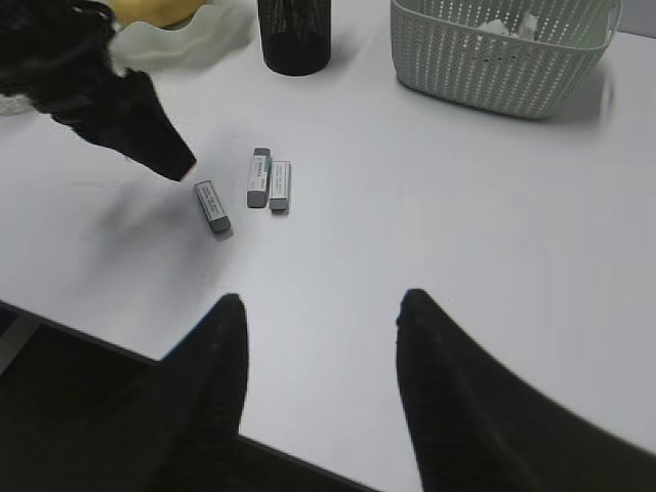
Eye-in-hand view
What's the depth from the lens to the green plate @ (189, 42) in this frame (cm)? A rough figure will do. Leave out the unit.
54

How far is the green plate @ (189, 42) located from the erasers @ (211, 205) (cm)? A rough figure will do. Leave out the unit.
22

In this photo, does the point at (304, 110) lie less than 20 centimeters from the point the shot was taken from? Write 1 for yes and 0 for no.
0

